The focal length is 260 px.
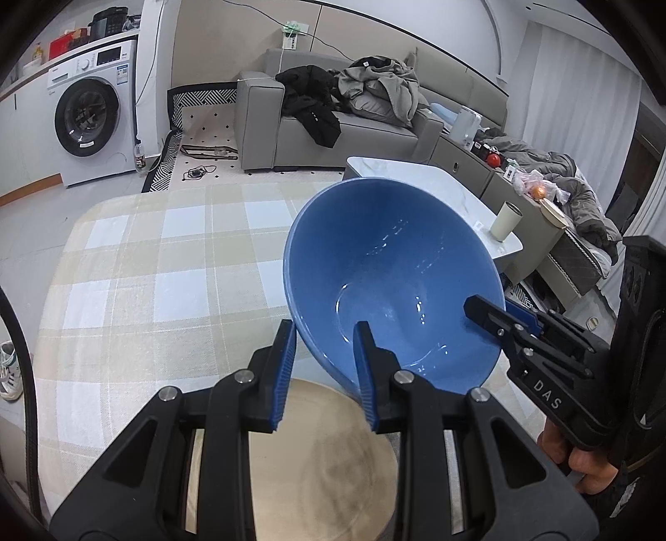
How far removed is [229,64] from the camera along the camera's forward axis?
1848 millimetres

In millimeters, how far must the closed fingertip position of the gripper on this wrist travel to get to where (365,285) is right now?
123

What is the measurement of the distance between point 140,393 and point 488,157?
2.167 metres

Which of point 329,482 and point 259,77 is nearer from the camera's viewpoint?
point 329,482

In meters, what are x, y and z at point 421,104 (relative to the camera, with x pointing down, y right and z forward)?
(-1.666, 1.032, 2.135)

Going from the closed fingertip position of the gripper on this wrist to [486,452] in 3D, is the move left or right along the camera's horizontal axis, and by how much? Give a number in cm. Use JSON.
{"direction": "right", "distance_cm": 4.5}

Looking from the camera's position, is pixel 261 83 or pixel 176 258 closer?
pixel 176 258

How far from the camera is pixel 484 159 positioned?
1.531 meters

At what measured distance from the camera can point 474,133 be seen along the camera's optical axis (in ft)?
5.372

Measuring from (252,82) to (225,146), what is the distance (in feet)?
2.783

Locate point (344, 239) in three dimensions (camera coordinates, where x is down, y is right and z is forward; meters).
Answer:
(-0.022, 0.020, 0.227)

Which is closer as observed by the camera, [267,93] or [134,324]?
[134,324]

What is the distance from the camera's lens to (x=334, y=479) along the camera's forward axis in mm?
232

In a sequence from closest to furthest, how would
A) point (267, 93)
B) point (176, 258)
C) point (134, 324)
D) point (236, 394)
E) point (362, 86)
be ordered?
1. point (236, 394)
2. point (134, 324)
3. point (176, 258)
4. point (267, 93)
5. point (362, 86)

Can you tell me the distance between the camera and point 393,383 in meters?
0.078

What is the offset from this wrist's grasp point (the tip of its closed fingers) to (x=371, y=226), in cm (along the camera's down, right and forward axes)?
(-7.1, 4.6, 10.9)

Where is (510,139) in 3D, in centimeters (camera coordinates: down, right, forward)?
(-142.4, 214.2, 205.8)

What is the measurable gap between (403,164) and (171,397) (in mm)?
1588

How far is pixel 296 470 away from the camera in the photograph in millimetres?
239

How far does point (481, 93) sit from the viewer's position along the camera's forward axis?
2.496m

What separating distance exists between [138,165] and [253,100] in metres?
1.088

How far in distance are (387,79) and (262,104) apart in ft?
3.995

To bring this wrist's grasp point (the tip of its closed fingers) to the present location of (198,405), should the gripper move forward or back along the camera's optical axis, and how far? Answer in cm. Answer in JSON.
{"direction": "back", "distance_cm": 6.0}

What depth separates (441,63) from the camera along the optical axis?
2.087 metres

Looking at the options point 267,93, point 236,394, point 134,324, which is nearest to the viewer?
point 236,394

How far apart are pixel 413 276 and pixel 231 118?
291.5 centimetres

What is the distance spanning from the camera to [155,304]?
1.177ft
